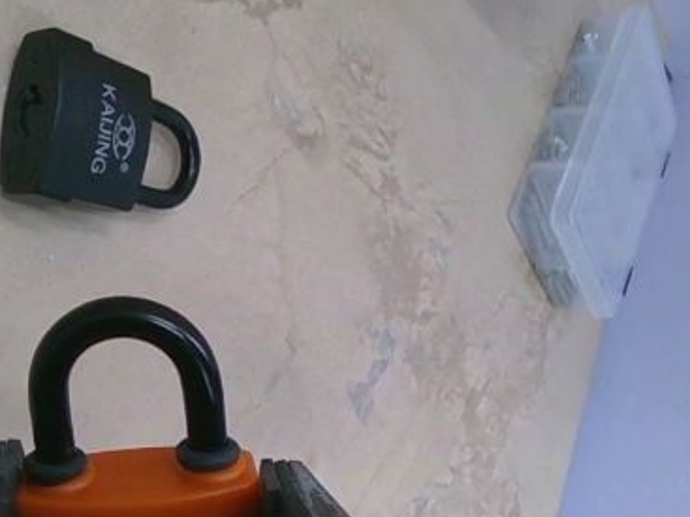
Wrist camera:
Input: From where this photo was taken, how far away is pixel (x=345, y=79) in cm?
Output: 44.2
Input: Find the distance between pixel (x=66, y=393) and the camera. Give it in cm.
Output: 12.3
Input: Farther one, pixel (x=188, y=32) or pixel (x=433, y=119)?
Output: pixel (x=433, y=119)
Input: farther from camera: pixel (x=44, y=81) or pixel (x=440, y=234)?
Output: pixel (x=440, y=234)
